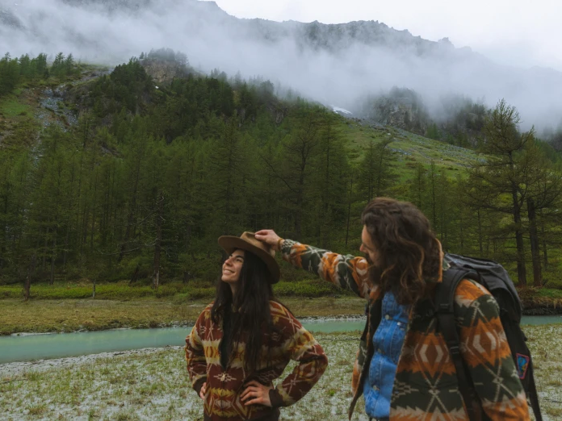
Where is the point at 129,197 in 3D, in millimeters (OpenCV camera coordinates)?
(-19019, -1681, 47954)

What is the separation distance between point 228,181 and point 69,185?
24150mm

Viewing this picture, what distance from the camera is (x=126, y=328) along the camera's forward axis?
63.1ft

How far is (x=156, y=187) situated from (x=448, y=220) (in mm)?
34234

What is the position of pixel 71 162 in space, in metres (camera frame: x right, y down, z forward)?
(-28.53, -6.56, 52.26)

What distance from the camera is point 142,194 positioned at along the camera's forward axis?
47.0 metres

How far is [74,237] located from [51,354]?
38.7 m

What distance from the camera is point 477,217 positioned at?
33921mm

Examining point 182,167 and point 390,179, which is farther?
point 182,167

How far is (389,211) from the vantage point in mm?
2016

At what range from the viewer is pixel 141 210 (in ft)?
158

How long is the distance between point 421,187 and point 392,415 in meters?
42.4

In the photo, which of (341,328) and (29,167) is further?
(29,167)

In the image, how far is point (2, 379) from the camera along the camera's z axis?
1025cm

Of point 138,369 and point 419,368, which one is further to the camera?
point 138,369

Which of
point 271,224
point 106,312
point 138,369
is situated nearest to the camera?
point 138,369

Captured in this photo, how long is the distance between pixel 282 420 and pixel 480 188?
23302mm

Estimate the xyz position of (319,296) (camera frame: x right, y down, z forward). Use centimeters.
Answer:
(292, 650, 2822)

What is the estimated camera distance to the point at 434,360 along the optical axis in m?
1.84

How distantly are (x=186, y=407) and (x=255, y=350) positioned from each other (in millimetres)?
4886

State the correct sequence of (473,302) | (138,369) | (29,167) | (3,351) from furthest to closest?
(29,167)
(3,351)
(138,369)
(473,302)

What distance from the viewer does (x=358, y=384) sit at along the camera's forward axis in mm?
2259

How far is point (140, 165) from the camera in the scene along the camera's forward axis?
47.2 metres
